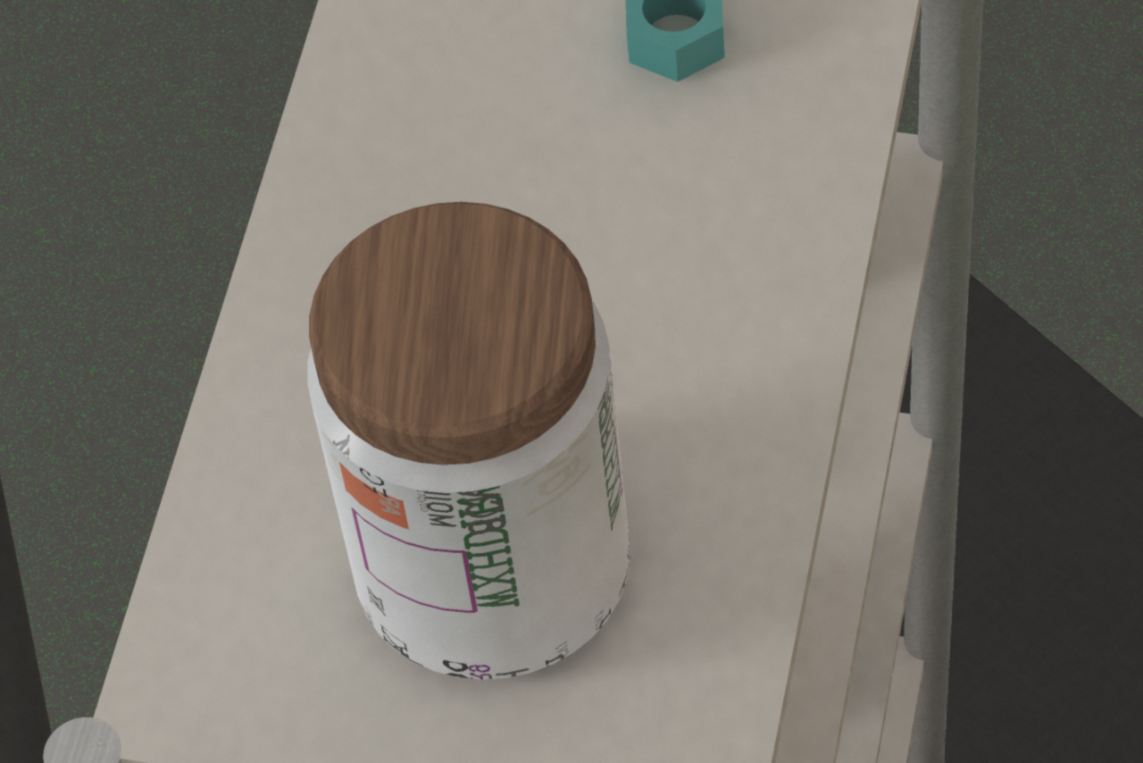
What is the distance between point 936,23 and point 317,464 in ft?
0.946

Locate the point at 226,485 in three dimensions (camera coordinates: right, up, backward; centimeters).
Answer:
(-8.6, -2.6, -85.0)

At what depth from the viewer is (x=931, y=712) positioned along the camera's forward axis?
55.60 inches

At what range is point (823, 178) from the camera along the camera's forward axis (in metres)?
0.889

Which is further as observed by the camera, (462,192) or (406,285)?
(462,192)

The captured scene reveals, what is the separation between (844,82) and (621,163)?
0.209 ft

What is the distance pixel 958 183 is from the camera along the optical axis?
3.632 ft

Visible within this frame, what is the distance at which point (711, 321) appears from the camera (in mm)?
867

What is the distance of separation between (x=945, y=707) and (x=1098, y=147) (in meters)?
1.396

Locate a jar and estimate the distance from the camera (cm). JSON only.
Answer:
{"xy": [471, 438], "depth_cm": 72.5}

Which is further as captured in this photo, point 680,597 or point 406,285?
point 680,597

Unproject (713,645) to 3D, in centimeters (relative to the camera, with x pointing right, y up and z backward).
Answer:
(3.4, -6.3, -81.5)

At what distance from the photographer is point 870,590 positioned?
120.3 cm

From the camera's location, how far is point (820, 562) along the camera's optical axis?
1018mm

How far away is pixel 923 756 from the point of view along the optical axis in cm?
144.5

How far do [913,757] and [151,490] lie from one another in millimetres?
1274

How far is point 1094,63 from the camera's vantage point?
2.796 metres

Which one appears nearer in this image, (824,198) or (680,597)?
(680,597)
